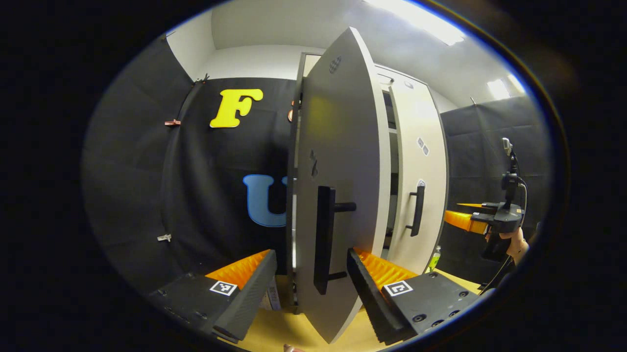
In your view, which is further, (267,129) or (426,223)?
(267,129)

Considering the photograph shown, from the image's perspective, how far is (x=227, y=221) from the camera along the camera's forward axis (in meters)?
0.776

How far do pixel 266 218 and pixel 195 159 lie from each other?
0.590 metres

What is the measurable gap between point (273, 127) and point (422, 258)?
1073 mm

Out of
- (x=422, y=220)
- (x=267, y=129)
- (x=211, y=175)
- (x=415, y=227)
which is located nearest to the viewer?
(x=415, y=227)

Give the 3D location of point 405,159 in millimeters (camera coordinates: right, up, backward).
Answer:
(245, 58, -362)

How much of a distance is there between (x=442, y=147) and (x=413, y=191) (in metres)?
0.263

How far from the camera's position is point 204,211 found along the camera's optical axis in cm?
72.8

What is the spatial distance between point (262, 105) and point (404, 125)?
2.832 ft

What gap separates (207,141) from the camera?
753 mm

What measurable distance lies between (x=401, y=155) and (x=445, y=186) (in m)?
0.261

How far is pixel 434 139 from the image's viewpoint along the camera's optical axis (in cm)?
40.6

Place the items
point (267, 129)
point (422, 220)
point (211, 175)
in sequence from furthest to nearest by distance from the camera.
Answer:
1. point (267, 129)
2. point (211, 175)
3. point (422, 220)

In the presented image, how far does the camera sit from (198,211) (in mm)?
712

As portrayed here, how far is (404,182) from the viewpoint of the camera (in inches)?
13.99

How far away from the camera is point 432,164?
394 mm

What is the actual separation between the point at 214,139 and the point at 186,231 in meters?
0.663

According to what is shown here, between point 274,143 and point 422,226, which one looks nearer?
point 422,226

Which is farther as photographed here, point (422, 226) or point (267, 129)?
point (267, 129)

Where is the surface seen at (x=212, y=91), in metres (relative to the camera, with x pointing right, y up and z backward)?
(-0.704, 0.691, -0.763)

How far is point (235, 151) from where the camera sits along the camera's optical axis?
32.29 inches

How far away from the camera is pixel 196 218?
0.703 m

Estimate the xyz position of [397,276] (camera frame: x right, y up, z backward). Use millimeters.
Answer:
(60, -79, -77)
